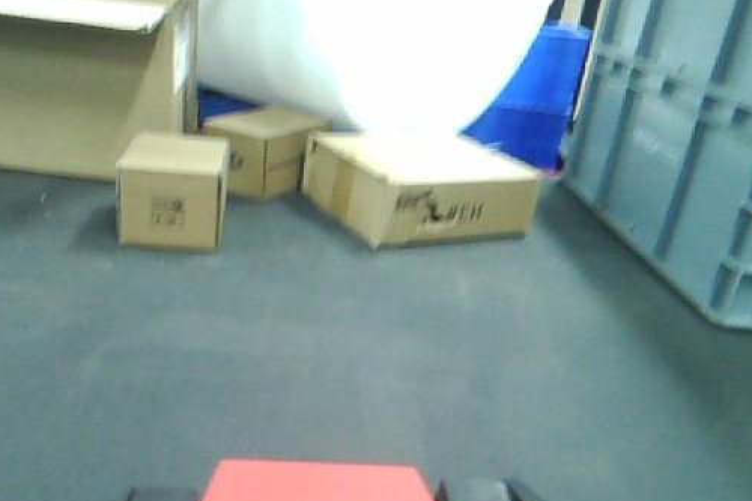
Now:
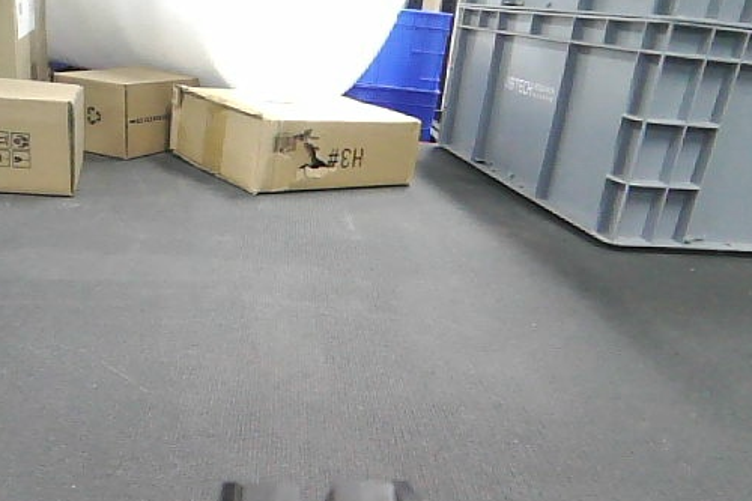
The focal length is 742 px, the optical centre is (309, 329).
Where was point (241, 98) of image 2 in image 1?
[369, 152]
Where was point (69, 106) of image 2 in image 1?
[218, 177]
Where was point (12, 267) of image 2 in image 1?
[168, 335]
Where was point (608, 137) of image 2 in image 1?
[727, 218]
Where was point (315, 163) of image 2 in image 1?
[434, 219]
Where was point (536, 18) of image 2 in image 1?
[666, 82]
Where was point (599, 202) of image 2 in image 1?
[713, 280]
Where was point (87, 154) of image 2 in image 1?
[230, 200]
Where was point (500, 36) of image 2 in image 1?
[630, 91]
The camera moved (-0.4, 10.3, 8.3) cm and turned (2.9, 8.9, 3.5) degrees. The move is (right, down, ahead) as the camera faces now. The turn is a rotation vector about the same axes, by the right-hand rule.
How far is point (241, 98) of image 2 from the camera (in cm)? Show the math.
Same point in image 1: (369, 152)
Lens distortion: small
Without the rotation = (369, 152) rotated by (-2.9, -8.9, -3.5) degrees = (244, 191)
Shift in y = 191 - 98 = 93 px
Pixels from centre = 191 - 329 = -138 px
Depth = (focal length * move down - pixels from centre * move ahead) / shift = (742 * 10.3 - (-138) * 8.3) / 93 = (7642.6 - (-1145.4)) / 93 = 8788 / 93 = 94.5 cm
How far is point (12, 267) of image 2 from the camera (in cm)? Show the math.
Same point in image 1: (168, 335)
Lens distortion: small
Without the rotation = (168, 335) rotated by (-2.9, -8.9, -3.5) degrees = (45, 386)
Shift in y = 386 - 267 = 119 px
Pixels from centre = 386 - 329 = 57 px
Depth = (focal length * move down - pixels from centre * move ahead) / shift = (742 * 10.3 - 57 * 8.3) / 119 = (7642.6 - 473.1) / 119 = 7169.5 / 119 = 60.2 cm
